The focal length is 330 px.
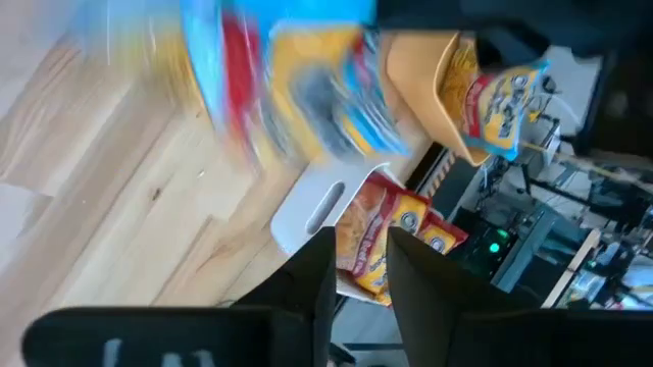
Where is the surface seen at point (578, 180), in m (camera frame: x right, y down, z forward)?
(2.103, -0.041, 2.784)

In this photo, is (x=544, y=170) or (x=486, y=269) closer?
(x=486, y=269)

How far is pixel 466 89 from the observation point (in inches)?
16.07

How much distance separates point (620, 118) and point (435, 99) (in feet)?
0.640

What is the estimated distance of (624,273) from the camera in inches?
90.64

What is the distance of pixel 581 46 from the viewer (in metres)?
0.118

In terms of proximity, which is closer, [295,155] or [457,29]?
[457,29]

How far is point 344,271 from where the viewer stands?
38.4 centimetres

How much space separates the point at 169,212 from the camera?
0.925 feet

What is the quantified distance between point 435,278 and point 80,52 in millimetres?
242

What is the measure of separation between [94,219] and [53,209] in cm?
2.6

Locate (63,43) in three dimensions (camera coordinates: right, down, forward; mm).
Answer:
(-159, -85, 194)

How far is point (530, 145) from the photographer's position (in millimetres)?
2908

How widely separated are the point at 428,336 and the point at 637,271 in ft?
10.200

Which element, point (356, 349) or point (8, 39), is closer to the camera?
point (8, 39)

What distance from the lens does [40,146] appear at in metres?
0.208

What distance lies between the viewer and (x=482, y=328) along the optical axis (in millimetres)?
50
